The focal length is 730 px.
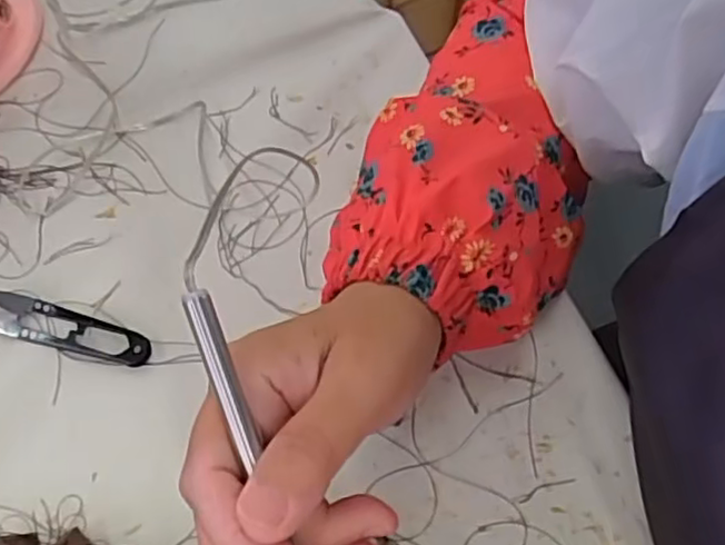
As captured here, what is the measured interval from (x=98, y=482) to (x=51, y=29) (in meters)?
0.283

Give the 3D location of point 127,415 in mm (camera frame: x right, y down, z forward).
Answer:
(-118, 72, 360)

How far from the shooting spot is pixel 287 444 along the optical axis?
0.219m

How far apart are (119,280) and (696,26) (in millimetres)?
290

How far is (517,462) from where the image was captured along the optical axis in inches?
13.38

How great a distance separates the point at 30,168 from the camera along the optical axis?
1.375 feet

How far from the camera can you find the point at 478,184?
300 mm

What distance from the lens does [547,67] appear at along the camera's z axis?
1.126 feet

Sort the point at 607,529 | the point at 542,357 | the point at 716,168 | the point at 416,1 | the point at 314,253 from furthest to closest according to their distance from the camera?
the point at 416,1 > the point at 314,253 > the point at 542,357 > the point at 607,529 > the point at 716,168

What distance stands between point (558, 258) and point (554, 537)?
0.417 feet

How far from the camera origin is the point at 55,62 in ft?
1.462

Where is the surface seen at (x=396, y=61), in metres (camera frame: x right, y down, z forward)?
(0.020, -0.126, 0.444)

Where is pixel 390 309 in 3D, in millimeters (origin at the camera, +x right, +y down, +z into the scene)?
(10, 14, 272)

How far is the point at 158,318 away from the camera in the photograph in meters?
0.377

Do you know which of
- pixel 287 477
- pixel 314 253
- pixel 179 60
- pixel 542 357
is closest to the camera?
pixel 287 477

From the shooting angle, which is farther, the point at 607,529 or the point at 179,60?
the point at 179,60

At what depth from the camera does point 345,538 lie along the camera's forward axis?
0.236 metres

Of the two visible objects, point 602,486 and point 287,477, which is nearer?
point 287,477

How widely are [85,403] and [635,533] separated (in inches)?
10.55

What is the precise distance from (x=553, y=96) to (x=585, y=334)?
0.114 metres

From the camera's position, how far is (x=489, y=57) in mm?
359

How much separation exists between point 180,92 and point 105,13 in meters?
0.086

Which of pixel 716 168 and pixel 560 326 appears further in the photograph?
pixel 560 326
